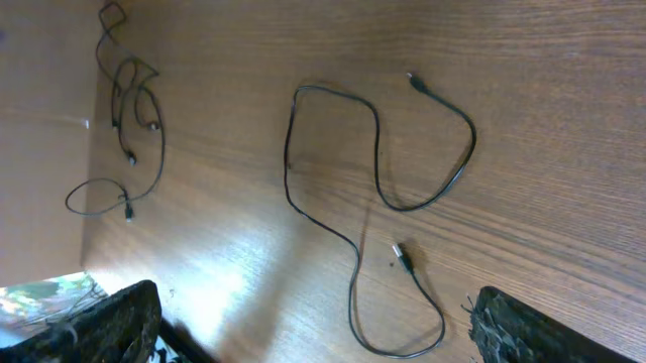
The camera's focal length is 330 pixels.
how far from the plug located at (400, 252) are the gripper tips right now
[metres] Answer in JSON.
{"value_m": 0.252}
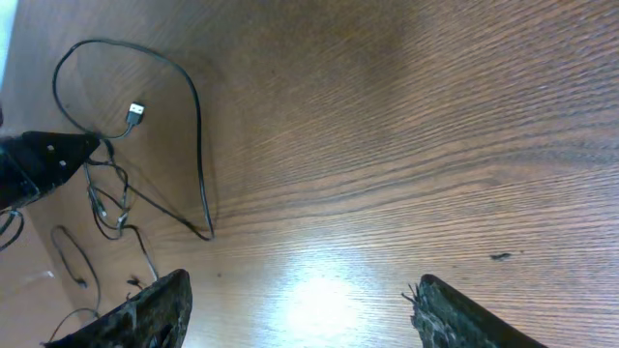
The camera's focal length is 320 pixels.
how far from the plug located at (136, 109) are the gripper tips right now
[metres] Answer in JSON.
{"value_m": 0.339}
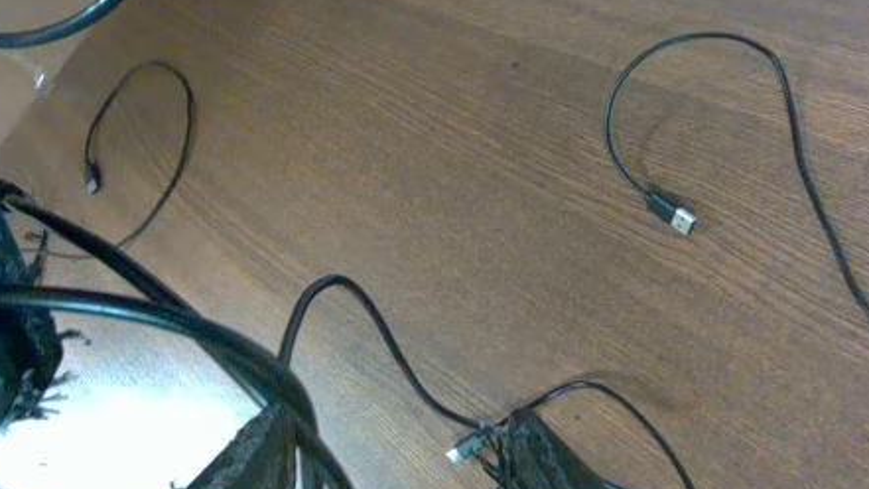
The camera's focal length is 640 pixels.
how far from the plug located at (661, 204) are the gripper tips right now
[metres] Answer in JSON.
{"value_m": 0.338}
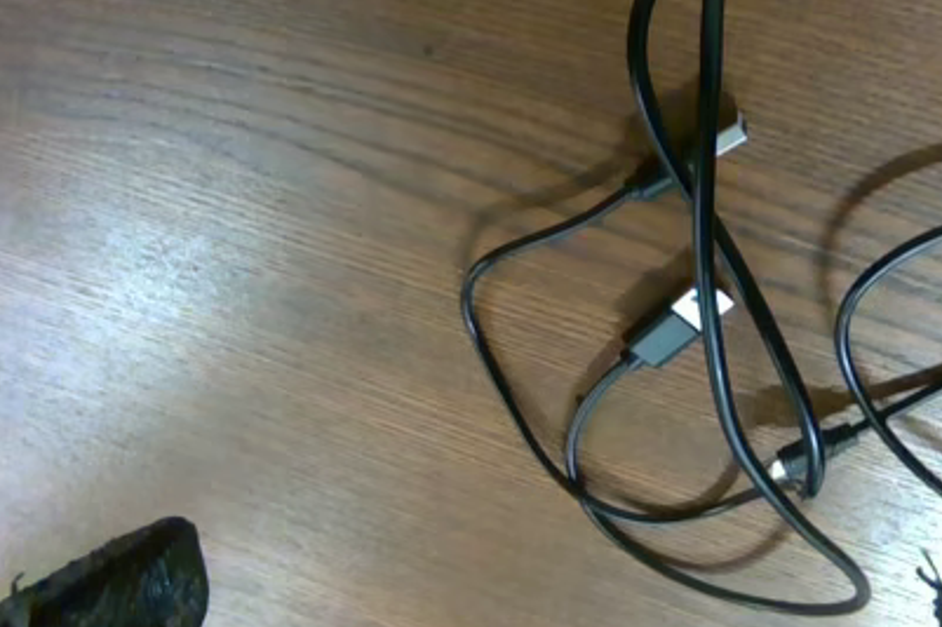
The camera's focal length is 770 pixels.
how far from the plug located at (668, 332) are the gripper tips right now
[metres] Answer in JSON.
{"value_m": 0.118}
